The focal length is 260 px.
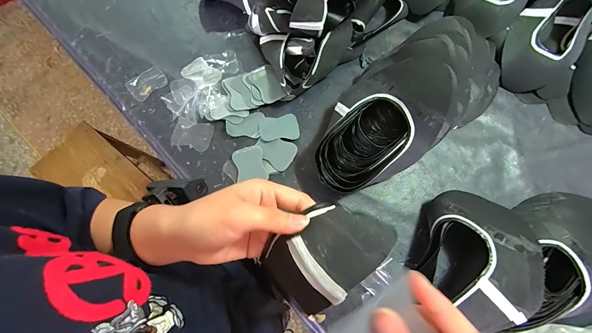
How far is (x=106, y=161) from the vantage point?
2.756 feet

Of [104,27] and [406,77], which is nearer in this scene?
[406,77]

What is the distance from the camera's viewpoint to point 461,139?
53.9cm

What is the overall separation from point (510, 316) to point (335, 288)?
0.359 m

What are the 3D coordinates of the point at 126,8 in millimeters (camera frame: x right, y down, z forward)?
(-384, -358, 598)

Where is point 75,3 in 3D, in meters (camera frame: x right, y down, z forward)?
(-0.498, -0.368, 0.596)

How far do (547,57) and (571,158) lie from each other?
205mm

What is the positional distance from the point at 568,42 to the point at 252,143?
658mm

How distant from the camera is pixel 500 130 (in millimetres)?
538

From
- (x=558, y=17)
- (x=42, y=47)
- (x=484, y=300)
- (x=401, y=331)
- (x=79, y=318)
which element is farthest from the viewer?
(x=42, y=47)

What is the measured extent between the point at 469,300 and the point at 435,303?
0.312 m

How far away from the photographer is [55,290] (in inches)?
6.86

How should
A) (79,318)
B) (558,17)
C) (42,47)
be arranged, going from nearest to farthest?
(79,318) < (558,17) < (42,47)

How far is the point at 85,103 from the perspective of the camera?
136.7 cm

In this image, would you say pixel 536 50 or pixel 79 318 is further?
pixel 536 50

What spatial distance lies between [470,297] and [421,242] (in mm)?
120

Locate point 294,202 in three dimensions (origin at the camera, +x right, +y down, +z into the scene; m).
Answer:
(-0.001, 0.030, 0.219)

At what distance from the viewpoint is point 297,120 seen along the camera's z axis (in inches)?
21.32

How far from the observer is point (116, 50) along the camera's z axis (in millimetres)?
576

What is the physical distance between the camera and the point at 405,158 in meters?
0.448

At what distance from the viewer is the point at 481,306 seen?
1.267 feet

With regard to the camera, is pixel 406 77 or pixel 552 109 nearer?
pixel 406 77

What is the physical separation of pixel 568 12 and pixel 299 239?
2.513 ft
